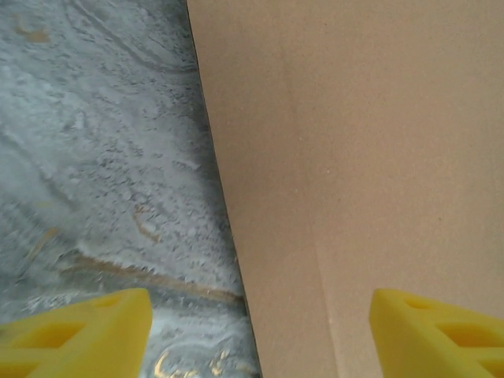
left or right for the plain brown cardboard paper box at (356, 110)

right

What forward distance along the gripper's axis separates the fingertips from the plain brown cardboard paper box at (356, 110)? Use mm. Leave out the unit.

97

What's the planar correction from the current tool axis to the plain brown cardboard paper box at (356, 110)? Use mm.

51 right / 39 up

